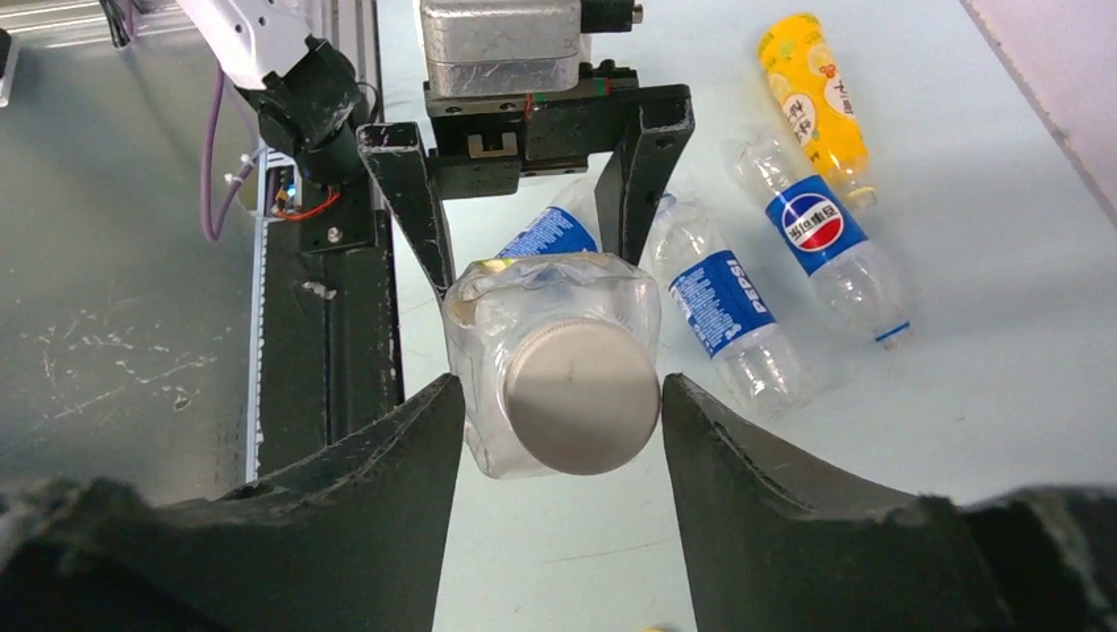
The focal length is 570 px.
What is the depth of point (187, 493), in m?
0.461
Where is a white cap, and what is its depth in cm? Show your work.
Position in the image: (584, 381)
Endpoints: (581, 319), (581, 474)
Size in the image = 474 - 319 = 155 px
Real size ≈ 3.9 cm
Distance = focal length × real size / size in the image = 570 × 3.9 / 155 = 14.3 cm
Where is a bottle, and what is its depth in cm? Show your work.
Position in the image: (696, 266)
Endpoints: (691, 327), (754, 286)
Size in the image = √((754 - 691)² + (327 - 286)²) = 75 px
Real size ≈ 6.2 cm
Distance = focal length × real size / size in the image = 570 × 6.2 / 75 = 47.1 cm
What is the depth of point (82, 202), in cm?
57.9
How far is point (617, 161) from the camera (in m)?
0.243
